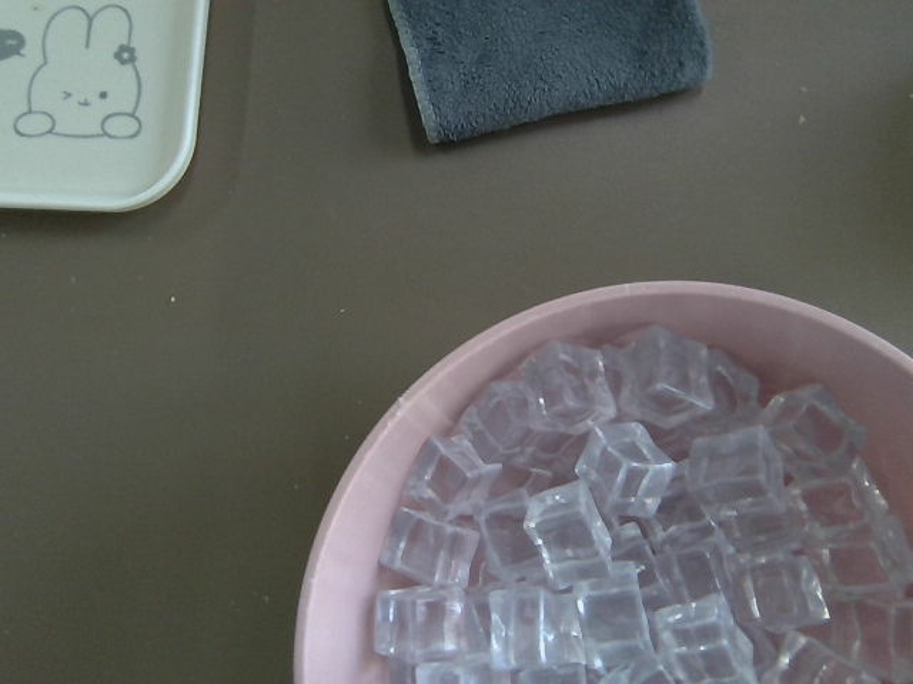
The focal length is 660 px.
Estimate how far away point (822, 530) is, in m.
0.200
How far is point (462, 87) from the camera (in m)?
0.274
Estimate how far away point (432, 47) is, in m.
0.279
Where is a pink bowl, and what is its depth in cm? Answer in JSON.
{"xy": [793, 342], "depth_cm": 18.5}
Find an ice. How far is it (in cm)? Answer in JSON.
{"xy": [432, 552], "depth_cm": 22.0}
